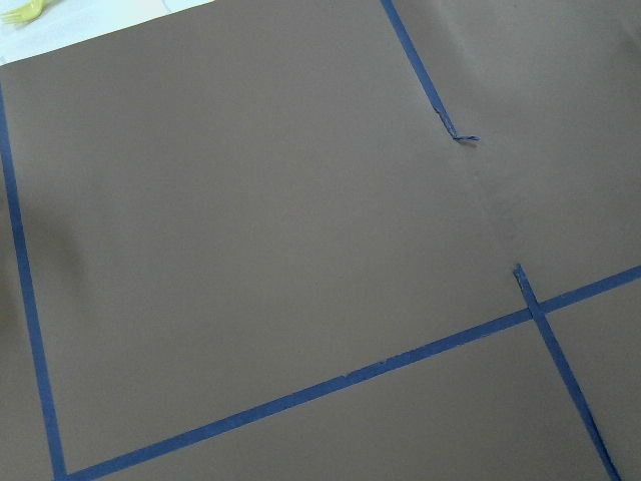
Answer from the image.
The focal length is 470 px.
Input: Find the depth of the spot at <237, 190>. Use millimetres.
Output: 422 mm.
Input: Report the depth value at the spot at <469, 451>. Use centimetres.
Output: 35.7 cm.
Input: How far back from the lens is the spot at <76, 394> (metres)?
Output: 0.377 m.
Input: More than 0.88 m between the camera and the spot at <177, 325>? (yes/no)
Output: No.
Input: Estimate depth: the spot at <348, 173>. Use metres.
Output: 0.423 m.
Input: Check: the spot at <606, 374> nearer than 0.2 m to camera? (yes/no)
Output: No.
